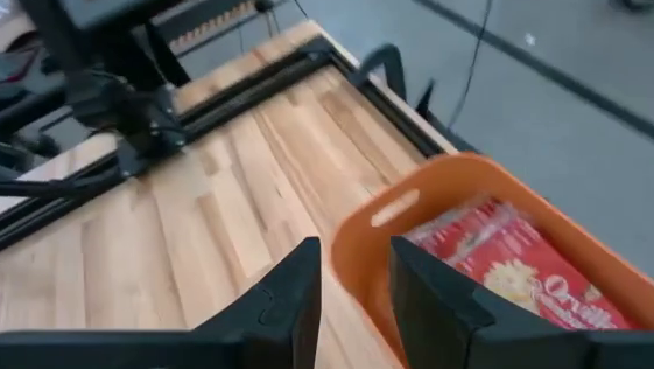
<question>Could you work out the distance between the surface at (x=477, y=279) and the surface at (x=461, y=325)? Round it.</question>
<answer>about 28 centimetres</answer>
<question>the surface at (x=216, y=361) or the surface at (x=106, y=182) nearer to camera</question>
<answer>the surface at (x=216, y=361)</answer>
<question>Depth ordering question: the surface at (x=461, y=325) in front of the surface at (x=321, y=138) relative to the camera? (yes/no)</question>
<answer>yes</answer>
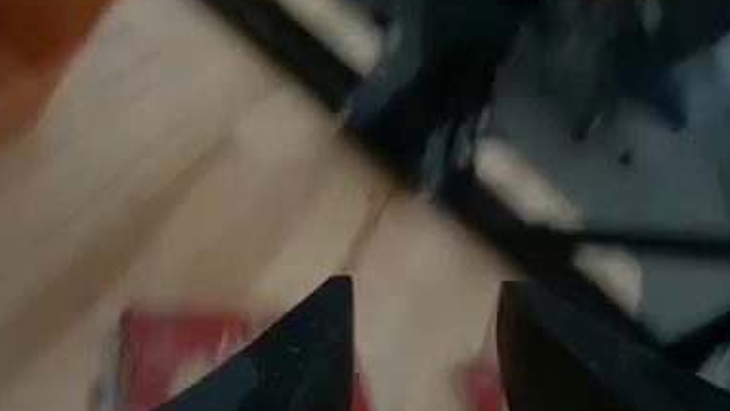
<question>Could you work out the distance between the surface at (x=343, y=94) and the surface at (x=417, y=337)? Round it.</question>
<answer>about 25 centimetres</answer>
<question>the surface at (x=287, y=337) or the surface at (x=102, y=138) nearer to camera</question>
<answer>the surface at (x=287, y=337)</answer>
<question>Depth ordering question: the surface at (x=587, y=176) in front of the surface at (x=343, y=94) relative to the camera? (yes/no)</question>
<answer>no</answer>
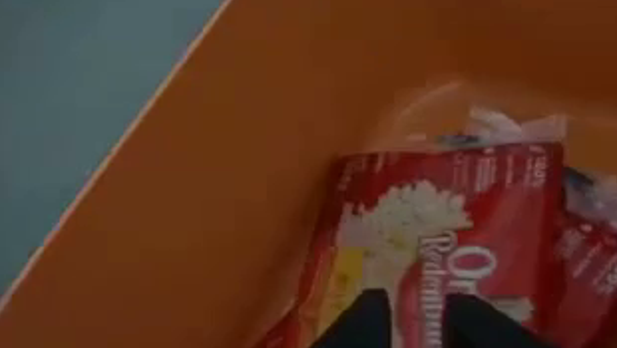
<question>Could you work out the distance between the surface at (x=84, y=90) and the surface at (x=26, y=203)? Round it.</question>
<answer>about 38 centimetres</answer>
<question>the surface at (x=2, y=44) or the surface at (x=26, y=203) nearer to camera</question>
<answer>the surface at (x=26, y=203)</answer>
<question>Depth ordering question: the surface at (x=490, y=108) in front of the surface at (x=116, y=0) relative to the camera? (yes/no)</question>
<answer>yes</answer>
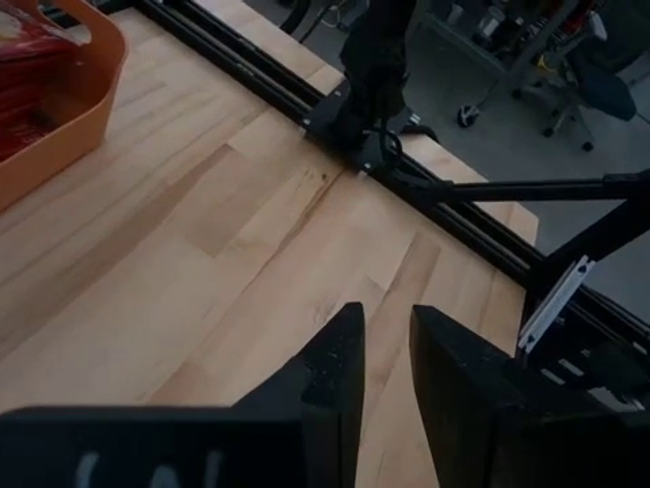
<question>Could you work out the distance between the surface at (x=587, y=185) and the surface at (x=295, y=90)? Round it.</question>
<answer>about 44 centimetres</answer>
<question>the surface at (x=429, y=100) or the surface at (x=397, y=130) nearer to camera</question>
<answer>the surface at (x=397, y=130)</answer>
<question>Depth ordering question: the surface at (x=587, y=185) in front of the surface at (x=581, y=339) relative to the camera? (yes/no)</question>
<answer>yes</answer>
